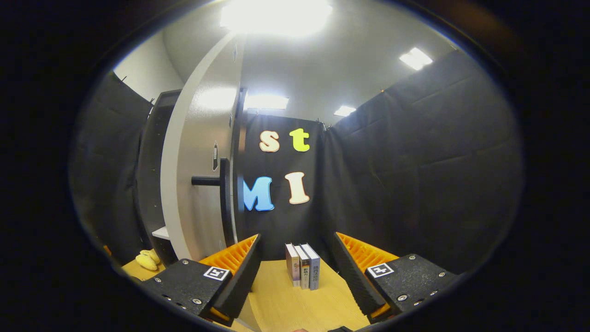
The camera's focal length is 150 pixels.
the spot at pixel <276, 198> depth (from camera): 112 cm.
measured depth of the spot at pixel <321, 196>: 121 cm.
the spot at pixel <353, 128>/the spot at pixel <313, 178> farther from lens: The spot at pixel <313, 178>.
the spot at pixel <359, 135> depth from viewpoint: 100 cm.
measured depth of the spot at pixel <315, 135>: 150 cm.
